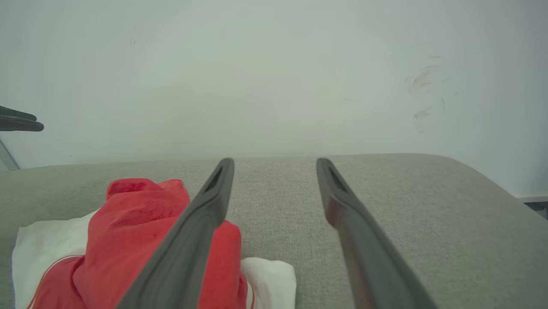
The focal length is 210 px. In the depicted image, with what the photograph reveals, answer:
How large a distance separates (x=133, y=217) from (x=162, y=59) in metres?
0.48

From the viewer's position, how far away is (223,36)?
509 mm

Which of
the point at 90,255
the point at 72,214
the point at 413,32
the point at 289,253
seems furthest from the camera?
the point at 413,32

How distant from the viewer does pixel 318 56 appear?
513 millimetres

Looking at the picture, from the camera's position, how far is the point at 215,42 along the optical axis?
51.6 centimetres

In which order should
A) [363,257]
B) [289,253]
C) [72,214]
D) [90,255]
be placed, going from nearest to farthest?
[363,257] → [90,255] → [289,253] → [72,214]

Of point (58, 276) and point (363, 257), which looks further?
point (58, 276)

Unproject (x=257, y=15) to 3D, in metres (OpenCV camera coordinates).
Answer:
(-0.037, -0.321, 0.483)

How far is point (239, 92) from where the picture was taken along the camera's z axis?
1.860 ft

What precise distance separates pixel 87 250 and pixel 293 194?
0.24 m

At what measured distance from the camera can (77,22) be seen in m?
0.52

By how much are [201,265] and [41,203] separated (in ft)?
1.48

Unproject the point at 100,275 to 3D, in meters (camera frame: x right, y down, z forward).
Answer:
(-0.135, 0.097, 0.157)

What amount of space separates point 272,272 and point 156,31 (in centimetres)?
60.2

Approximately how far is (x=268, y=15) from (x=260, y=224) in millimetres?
465

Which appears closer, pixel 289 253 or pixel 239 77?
pixel 289 253

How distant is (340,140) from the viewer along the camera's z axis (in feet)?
2.00

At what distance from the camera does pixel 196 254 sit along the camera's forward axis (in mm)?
67

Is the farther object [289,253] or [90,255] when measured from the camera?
[289,253]

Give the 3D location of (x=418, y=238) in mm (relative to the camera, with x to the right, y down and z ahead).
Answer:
(166, 98, 233)

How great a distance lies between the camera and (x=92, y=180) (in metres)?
0.39

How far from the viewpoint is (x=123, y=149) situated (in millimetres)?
683

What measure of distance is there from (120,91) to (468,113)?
0.97 metres
